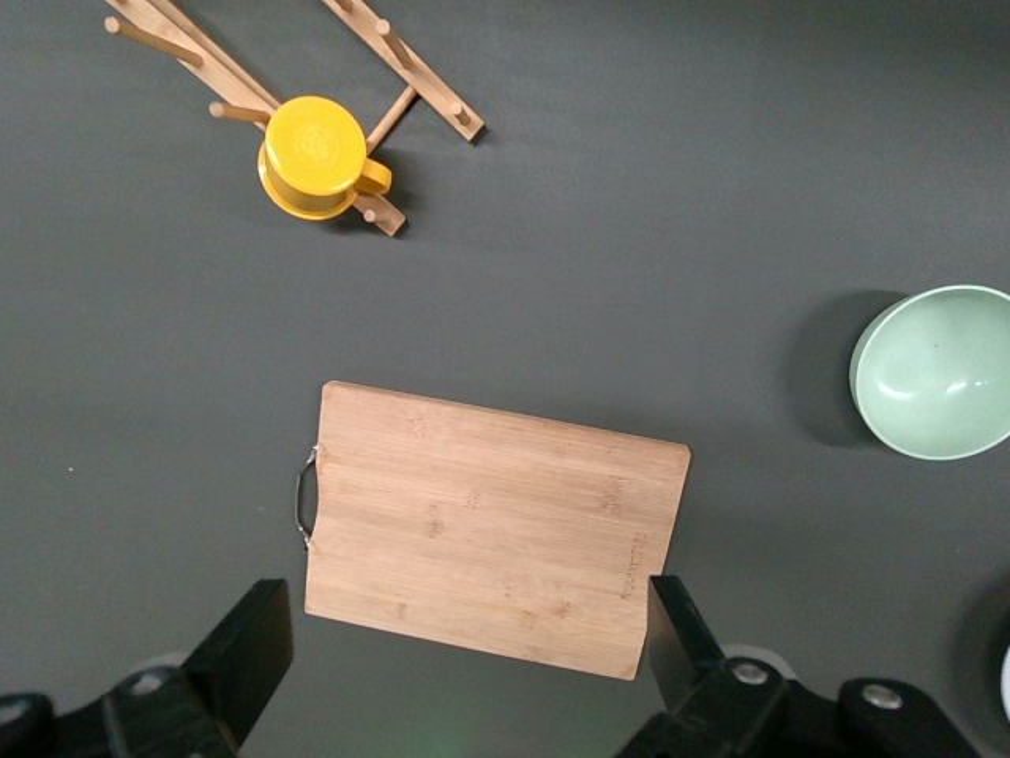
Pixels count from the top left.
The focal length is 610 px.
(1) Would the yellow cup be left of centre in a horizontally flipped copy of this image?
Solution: no
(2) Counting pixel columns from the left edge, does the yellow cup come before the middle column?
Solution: yes
